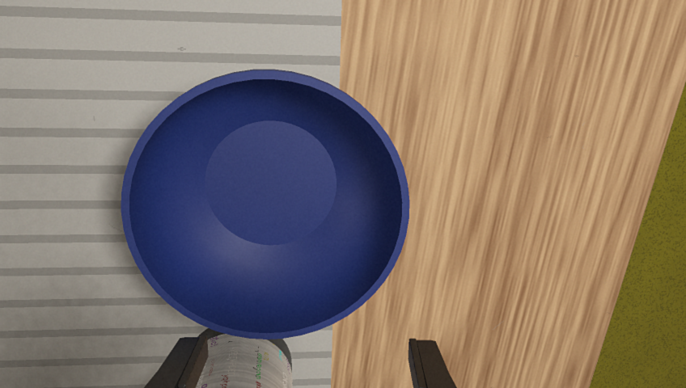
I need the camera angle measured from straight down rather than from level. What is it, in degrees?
19 deg.

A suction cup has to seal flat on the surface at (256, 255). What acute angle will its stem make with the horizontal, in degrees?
56 deg.

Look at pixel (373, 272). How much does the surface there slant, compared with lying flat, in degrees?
86 deg.

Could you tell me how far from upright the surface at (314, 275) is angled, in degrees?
40 deg.

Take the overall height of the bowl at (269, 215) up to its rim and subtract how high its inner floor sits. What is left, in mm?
48 millimetres.

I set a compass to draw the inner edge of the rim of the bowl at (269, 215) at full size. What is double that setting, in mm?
130 millimetres.

